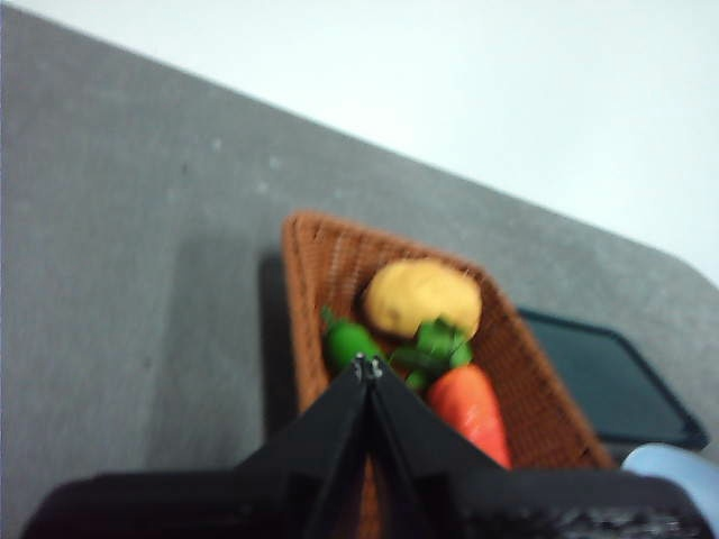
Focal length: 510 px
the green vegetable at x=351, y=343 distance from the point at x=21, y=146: 0.307 m
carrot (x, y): x=471, y=410
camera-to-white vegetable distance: Can't see any white vegetable
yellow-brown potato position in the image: x=421, y=297
